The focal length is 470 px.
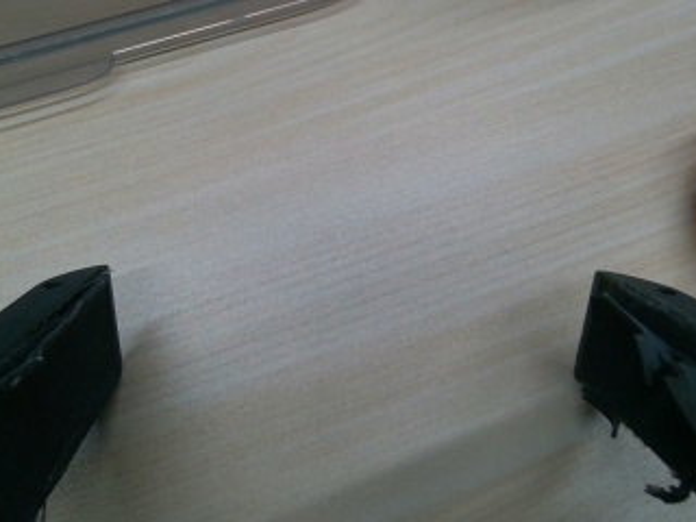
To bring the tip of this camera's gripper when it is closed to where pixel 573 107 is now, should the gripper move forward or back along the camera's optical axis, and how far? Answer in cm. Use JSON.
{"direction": "forward", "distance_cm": 2.0}

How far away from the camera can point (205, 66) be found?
13.1 cm

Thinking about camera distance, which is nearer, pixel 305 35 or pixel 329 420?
pixel 329 420

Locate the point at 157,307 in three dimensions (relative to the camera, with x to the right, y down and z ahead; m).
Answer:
(-0.042, 0.010, 0.100)

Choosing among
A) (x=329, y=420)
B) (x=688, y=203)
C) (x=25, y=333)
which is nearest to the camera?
(x=25, y=333)

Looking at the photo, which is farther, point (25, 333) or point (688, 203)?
point (688, 203)

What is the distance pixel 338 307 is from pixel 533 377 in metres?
0.043

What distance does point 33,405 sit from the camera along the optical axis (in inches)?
2.37

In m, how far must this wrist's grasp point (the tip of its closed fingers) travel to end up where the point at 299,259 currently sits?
0.014

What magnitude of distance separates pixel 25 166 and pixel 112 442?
0.242 feet

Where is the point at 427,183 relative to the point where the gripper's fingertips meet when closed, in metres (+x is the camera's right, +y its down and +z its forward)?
(0.020, -0.027, 0.006)

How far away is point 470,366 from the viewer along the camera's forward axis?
10.1cm

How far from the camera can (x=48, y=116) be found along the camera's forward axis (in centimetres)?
12.0

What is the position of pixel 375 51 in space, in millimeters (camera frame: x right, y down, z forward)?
(8, -61, 138)

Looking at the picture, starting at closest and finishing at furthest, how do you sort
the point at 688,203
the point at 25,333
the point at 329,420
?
1. the point at 25,333
2. the point at 329,420
3. the point at 688,203

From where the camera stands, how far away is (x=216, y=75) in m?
0.130

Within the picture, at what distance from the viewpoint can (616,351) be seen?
0.262 ft

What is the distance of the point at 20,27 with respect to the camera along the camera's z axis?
0.427ft

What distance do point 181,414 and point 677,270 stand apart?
11.5 cm

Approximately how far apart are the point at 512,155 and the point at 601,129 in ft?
0.089

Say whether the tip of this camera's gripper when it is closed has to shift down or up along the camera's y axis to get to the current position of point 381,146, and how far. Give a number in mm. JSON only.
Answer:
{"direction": "up", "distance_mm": 37}

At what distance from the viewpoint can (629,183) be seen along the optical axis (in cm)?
12.5

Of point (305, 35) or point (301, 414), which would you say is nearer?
point (301, 414)

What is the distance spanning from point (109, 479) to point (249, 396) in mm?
30

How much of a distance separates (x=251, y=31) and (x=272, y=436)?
11.4cm

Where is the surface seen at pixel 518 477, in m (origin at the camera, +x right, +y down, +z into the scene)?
(0.032, 0.041, 0.092)

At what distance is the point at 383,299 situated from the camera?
106mm
